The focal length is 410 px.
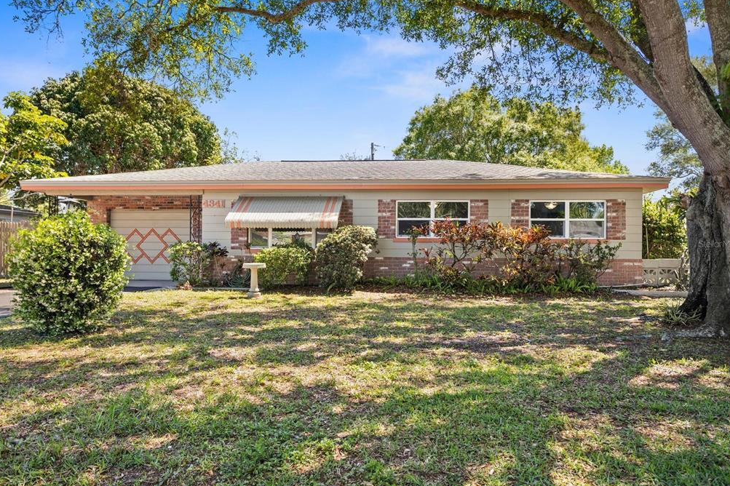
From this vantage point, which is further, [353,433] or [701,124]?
[701,124]

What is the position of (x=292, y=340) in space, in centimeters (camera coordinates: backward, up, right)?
(-607, -144, -106)

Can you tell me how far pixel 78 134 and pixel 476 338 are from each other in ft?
77.0

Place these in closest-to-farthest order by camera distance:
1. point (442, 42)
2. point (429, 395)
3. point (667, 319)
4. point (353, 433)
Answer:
point (353, 433), point (429, 395), point (667, 319), point (442, 42)

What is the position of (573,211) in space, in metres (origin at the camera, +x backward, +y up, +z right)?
(-11.95, 0.92, 6.11)

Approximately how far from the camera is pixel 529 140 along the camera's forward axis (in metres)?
26.2

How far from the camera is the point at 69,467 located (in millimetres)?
2695

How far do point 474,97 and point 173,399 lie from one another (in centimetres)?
1153

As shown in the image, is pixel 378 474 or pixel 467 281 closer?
pixel 378 474

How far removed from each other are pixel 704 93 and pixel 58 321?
10181 millimetres

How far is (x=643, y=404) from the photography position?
144 inches

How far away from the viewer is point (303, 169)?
14559mm

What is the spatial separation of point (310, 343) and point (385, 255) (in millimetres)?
6758

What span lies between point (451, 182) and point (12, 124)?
1586 centimetres

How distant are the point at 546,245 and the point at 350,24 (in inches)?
304

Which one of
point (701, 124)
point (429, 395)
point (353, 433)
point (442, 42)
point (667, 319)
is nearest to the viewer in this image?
point (353, 433)

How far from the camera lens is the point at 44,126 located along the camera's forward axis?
50.9 ft

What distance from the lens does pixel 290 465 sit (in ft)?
8.91

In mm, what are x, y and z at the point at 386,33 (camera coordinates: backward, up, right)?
(-10953, 5608, 568)

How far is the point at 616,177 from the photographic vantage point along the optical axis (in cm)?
1133

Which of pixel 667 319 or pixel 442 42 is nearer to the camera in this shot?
pixel 667 319

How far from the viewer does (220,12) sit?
32.0ft

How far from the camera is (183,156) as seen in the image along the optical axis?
24723mm
